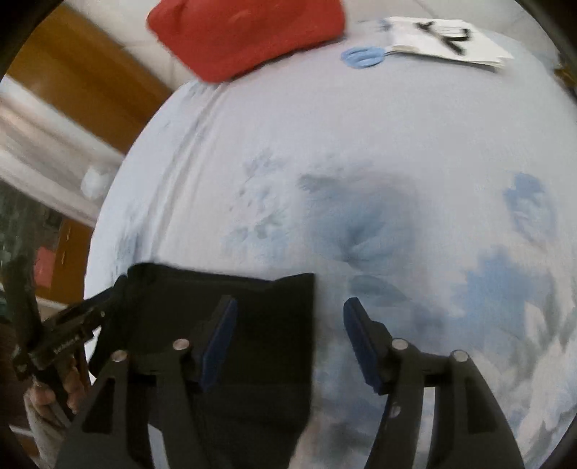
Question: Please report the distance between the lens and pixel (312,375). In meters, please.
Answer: 0.137 meters.

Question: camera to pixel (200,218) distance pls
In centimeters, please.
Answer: Maybe 23.5 centimeters.

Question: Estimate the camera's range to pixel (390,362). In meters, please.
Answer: About 0.069 meters from the camera.

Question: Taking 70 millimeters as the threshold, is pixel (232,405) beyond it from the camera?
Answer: Yes

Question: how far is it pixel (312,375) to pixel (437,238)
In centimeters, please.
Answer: ~13.1 centimeters

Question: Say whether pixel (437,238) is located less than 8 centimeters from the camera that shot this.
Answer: No

